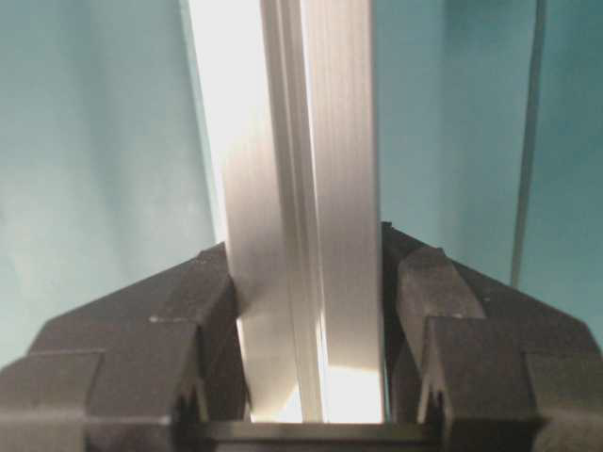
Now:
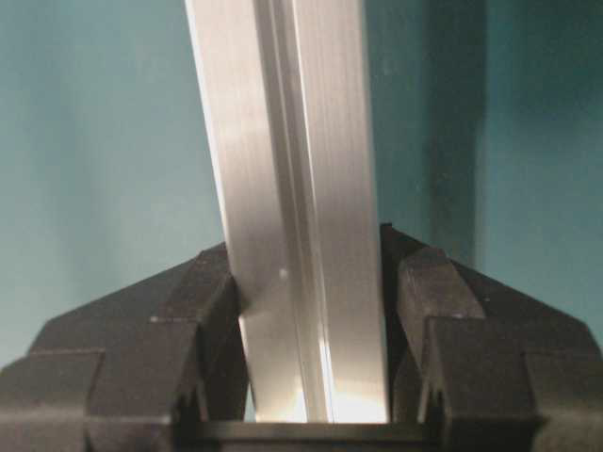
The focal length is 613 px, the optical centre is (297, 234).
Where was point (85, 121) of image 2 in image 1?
[101, 29]
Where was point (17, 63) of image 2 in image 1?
out of view
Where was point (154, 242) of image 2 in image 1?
[139, 105]
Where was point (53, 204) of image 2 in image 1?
[79, 80]
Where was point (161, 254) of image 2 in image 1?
[143, 113]
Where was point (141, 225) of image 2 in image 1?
[132, 95]
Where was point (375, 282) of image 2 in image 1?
moved
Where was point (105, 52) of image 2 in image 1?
out of view
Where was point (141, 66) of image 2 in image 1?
out of view
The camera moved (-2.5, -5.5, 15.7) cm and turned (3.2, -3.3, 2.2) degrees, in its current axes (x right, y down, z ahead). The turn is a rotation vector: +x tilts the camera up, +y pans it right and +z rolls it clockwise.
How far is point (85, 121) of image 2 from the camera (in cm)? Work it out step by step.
In image 1: (101, 29)
Lens distortion: small
Corrected for the turn = (101, 29) rotated by (-3.2, 3.3, -2.2) degrees = (135, 76)
Disparity in x = 135 - 85 = 50 px
Pixels from centre = 135 - 297 = -162 px
Depth = (focal length · move right - pixels from centre · move ahead) / disparity = (613 · (-2.5) - (-162) · 15.7) / 50 = (-1532.5 - (-2543.4)) / 50 = 1010.9 / 50 = 20.2 cm
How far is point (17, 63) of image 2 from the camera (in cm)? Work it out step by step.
In image 1: out of view, so can't triangulate
Estimated depth ≈ 19.2 cm
